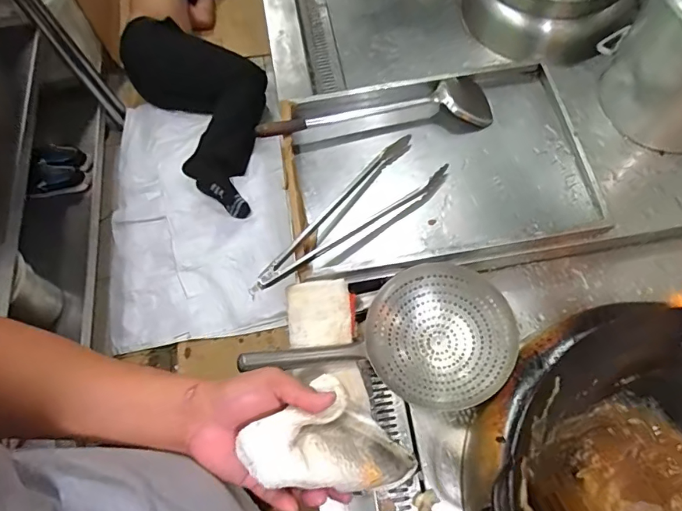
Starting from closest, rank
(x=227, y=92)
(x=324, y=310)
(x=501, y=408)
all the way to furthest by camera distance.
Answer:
(x=501, y=408), (x=324, y=310), (x=227, y=92)

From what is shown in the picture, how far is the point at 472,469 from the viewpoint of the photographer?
0.68 m

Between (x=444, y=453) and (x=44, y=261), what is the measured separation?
150.6 cm

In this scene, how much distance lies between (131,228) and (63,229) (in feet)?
0.69

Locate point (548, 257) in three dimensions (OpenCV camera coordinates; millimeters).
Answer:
(379, 4, 826)

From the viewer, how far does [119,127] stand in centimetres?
184.8

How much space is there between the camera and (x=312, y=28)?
1119 mm

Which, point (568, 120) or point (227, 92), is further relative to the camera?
point (227, 92)

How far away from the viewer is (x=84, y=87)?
183.7cm

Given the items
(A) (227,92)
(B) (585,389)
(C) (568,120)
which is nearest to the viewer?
(B) (585,389)

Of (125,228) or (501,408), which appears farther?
(125,228)

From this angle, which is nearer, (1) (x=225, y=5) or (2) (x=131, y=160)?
(2) (x=131, y=160)

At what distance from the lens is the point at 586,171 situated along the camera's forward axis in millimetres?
813

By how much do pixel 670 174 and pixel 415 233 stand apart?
0.48m

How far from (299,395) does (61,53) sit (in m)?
1.76

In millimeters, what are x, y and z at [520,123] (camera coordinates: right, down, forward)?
(350, -256, 882)

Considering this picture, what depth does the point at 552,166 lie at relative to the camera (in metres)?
0.84

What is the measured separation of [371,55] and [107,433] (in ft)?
3.11

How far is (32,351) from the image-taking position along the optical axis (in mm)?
418

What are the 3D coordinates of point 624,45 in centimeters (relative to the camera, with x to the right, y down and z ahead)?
(53.0, -39.3, 84.4)

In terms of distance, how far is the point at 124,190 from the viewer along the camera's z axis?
177.4cm

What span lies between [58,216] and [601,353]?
166.3 cm

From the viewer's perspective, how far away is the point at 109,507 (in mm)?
322
